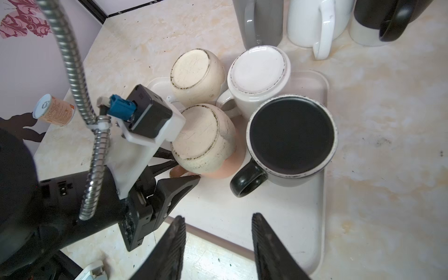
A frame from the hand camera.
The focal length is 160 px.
**Question:** If the gripper needs to retreat from the white-handled mug at (318, 19), does it go left or right from the camera's viewpoint?
**Answer:** left

**Question:** Using top-left origin pixel coordinates, which of the white-handled mug at (318, 19) or the squat black mug at (291, 132) has the maximum vertical coordinate?
**Answer:** the squat black mug

